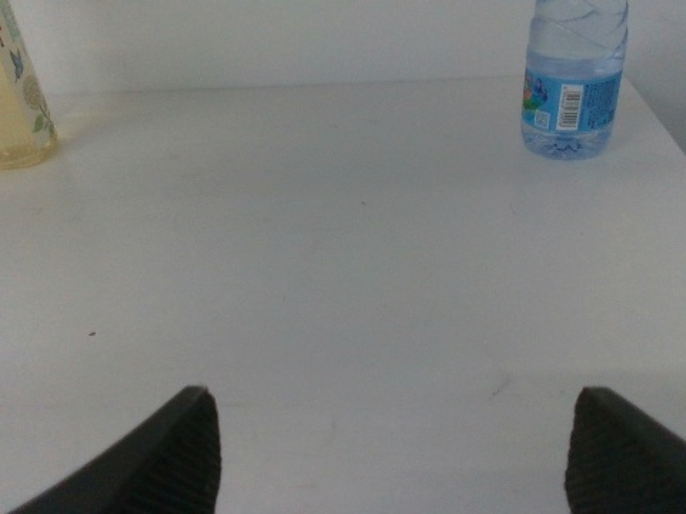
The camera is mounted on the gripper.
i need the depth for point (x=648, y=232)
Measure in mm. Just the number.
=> 386
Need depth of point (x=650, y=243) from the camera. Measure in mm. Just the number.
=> 376
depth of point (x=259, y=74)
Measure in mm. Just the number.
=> 622
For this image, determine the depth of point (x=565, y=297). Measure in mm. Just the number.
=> 343
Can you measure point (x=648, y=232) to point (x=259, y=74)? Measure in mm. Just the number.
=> 388
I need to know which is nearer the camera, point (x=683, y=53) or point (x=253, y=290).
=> point (x=253, y=290)
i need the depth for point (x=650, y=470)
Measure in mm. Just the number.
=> 88
